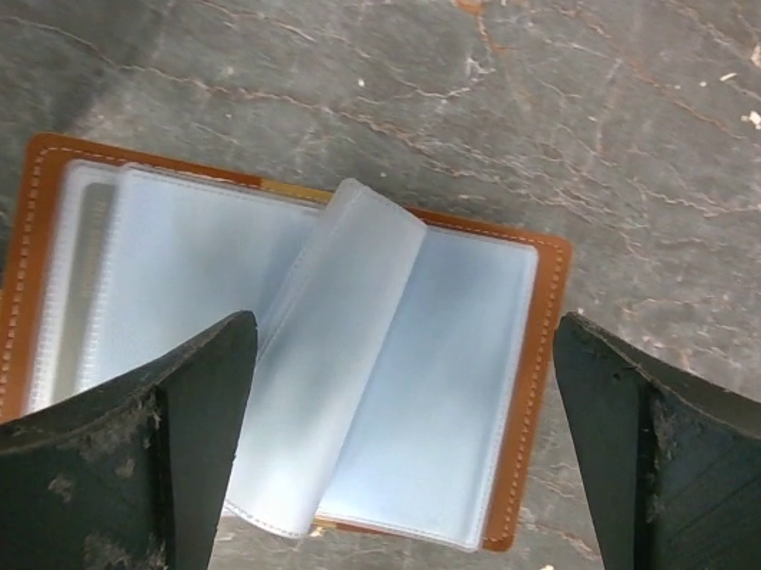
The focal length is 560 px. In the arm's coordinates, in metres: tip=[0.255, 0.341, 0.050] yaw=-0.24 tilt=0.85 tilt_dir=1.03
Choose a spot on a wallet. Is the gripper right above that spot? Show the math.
Wallet: pixel (408, 319)
Spot straight below the gripper: (391, 320)
Offset right in the image ~ 0.008 m
Offset up in the image ~ -0.002 m
Image right, in the arm's axes = (cos(yaw), sin(yaw)) = (cos(-0.24), sin(-0.24)) = (0.971, -0.238)
Image up, in the arm's axes = (-sin(yaw), cos(yaw)) = (0.238, 0.971)
Move = offset right * image right + offset up * image up = 0.008 * (0.971, -0.238) + (-0.002) * (0.238, 0.971) = (0.007, -0.004) m
Goal = tip + move = (0.255, 0.341) + (0.007, -0.004) = (0.262, 0.337) m
Length of the move = sqrt(0.007**2 + (-0.004)**2) = 0.008 m
Lined up (within 0.02 m)? 0.008 < 0.02, so yes
